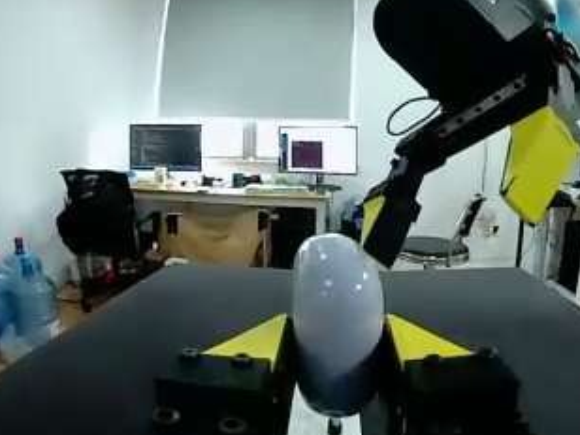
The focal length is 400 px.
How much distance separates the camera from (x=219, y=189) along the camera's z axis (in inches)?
99.80

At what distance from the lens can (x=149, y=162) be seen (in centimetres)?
282.4

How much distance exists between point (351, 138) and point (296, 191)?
22.79 inches

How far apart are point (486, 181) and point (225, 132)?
207.3 cm

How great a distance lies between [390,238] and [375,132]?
9.147 ft

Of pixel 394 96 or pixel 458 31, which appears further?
pixel 394 96

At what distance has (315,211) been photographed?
8.253ft

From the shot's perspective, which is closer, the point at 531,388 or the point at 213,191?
the point at 531,388

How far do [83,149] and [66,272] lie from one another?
2.871ft

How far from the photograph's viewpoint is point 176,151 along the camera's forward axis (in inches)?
109.34

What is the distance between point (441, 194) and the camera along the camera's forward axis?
2847 mm

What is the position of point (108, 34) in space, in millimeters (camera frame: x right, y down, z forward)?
(-1460, -1356, 2621)

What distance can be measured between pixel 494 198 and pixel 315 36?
1.89 metres

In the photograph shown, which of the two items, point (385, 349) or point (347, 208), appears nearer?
point (385, 349)

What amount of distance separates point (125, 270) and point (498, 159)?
108.98 inches

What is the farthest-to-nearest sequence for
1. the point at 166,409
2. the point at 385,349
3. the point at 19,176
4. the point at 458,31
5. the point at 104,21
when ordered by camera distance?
the point at 104,21
the point at 19,176
the point at 458,31
the point at 385,349
the point at 166,409

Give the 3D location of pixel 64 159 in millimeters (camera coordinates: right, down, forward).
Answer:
(-1551, -348, 2385)

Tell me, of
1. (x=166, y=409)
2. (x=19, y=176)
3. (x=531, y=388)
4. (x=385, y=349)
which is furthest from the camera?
(x=19, y=176)

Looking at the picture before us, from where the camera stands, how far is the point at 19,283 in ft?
5.02

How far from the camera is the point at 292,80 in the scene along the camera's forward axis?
2.87 m

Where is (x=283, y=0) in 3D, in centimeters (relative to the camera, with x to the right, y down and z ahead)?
(-8.7, -168.8, 278.7)

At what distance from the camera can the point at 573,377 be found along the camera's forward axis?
294mm

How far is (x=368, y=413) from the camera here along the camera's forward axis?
0.969 feet
